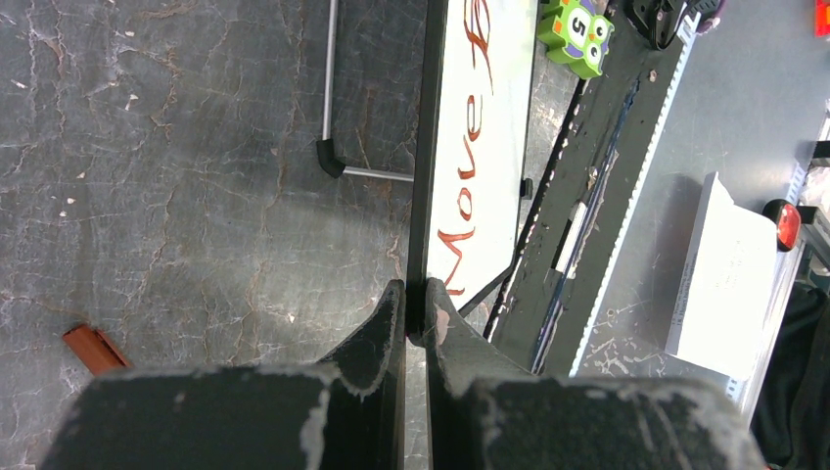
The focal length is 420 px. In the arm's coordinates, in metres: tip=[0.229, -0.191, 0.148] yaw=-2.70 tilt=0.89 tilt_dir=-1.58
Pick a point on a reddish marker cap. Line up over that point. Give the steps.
Reddish marker cap: pixel (94, 348)
Spot straight below the gripper: (313, 244)
Gap right in the picture ≈ -0.117 m
Gap up in the picture ≈ -0.044 m
Picture right, in the arm's axes = (cos(yaw), sin(yaw)) = (cos(-2.70), sin(-2.70)) = (-0.904, -0.427)
Picture up, in the arm's axes = (-sin(yaw), cos(yaw)) = (0.427, -0.904)
Move = gap right * picture right + gap up * picture up = -0.117 * (-0.904, -0.427) + (-0.044) * (0.427, -0.904) = (0.087, 0.090) m
New position = tip + move = (0.229, -0.191) + (0.087, 0.090) = (0.316, -0.101) m
Length of the move = sqrt(0.087^2 + 0.090^2) = 0.125 m
Lined up before moving (within 0.02 m)? 0.125 >= 0.02, so no
